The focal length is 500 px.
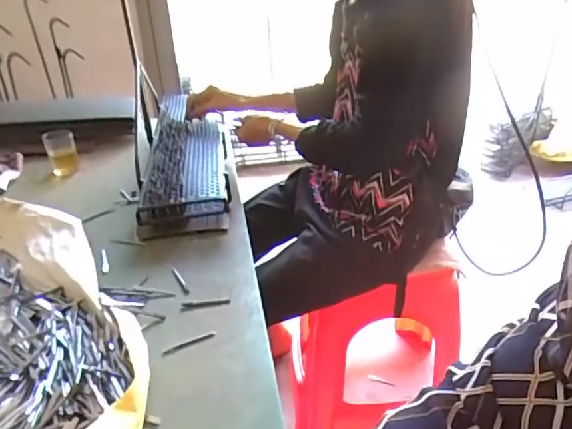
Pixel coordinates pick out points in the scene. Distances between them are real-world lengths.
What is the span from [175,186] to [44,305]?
11.42 inches

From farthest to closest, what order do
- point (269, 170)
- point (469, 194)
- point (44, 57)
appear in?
point (269, 170), point (44, 57), point (469, 194)

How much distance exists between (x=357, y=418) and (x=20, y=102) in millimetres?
1503

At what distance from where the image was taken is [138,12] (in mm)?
2094

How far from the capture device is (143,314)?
2.270 ft

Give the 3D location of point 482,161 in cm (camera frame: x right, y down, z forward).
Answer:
(105.3, -28.4, 259.4)

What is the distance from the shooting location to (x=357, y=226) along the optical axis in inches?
35.89

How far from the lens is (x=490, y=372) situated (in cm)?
31.6

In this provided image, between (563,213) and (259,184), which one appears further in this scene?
(259,184)

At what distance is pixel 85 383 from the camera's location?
0.550 metres

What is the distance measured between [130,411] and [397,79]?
54.9 centimetres

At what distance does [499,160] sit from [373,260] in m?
2.040

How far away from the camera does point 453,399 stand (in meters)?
0.330

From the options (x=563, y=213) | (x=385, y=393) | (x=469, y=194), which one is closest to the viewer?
(x=469, y=194)

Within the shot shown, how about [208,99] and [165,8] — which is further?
[165,8]

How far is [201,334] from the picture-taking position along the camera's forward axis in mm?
664

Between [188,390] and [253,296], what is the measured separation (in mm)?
194

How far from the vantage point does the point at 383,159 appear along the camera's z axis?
1039mm

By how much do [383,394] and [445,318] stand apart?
39.6 centimetres

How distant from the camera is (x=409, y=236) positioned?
0.909 m

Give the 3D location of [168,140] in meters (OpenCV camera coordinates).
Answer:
(-0.250, -0.157, 1.082)

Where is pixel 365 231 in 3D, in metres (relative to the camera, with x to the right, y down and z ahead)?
(0.145, 0.031, 0.897)

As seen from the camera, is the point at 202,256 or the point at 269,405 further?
the point at 202,256
